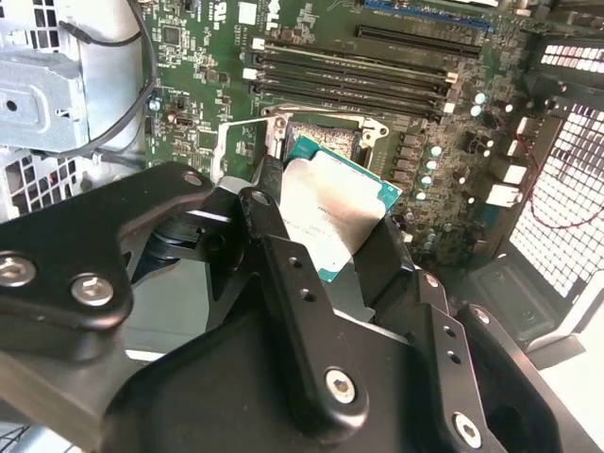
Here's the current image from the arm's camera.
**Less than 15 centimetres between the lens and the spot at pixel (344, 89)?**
No

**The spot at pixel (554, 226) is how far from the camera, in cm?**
Approximately 25.9 centimetres

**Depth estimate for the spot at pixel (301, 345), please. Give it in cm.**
Approximately 6.5 centimetres

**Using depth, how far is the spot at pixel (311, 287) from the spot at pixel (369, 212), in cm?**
Approximately 6.9 centimetres

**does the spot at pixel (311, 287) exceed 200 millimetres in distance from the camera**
No

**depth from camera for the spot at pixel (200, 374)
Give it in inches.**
Approximately 2.4 inches

